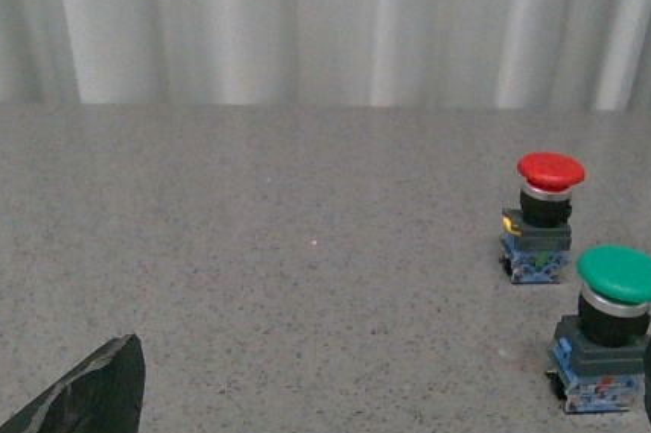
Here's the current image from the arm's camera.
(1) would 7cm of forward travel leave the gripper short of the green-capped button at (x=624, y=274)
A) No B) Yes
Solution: B
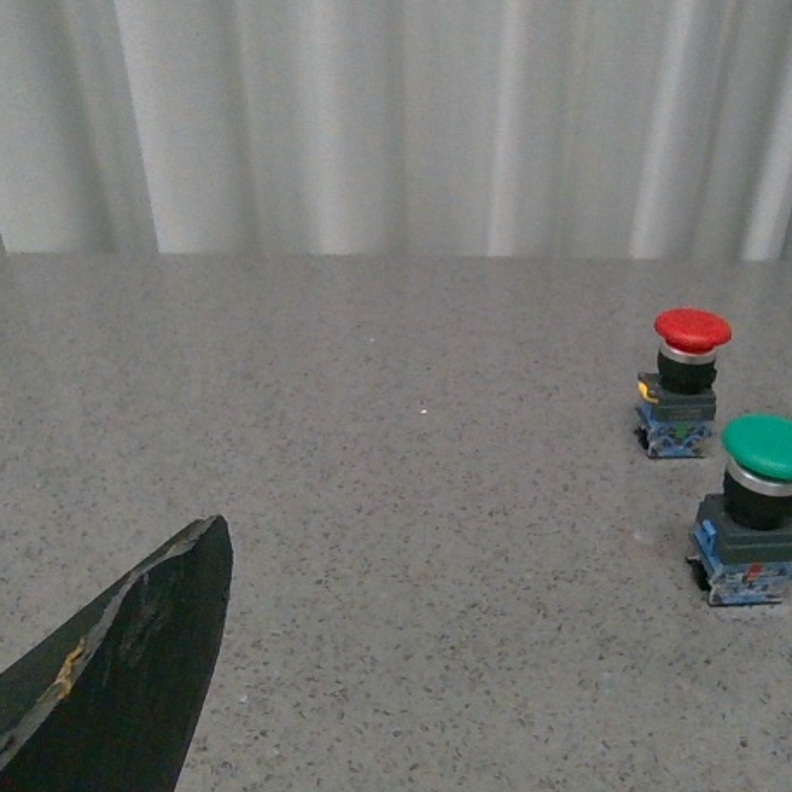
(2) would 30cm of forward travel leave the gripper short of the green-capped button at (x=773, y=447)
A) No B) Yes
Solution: A
